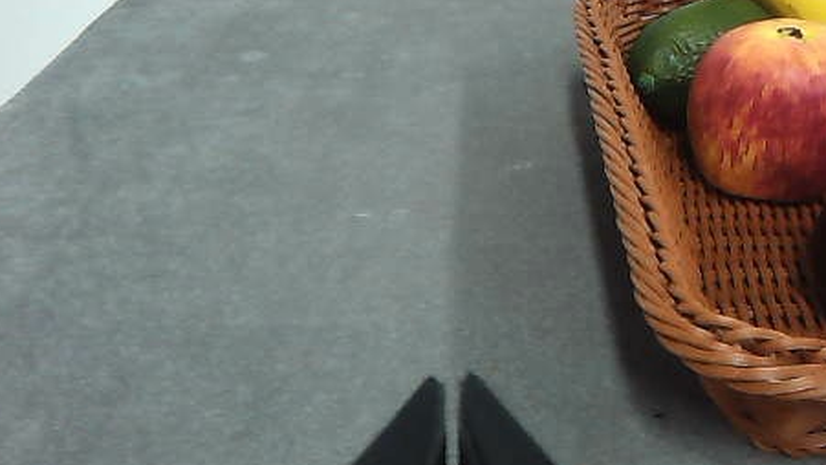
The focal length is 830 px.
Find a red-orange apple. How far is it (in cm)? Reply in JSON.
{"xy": [782, 88], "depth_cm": 31.1}
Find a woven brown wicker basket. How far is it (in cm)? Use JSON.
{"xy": [715, 259], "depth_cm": 31.6}
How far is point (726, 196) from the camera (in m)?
0.350
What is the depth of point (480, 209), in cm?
37.2
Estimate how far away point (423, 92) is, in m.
0.476
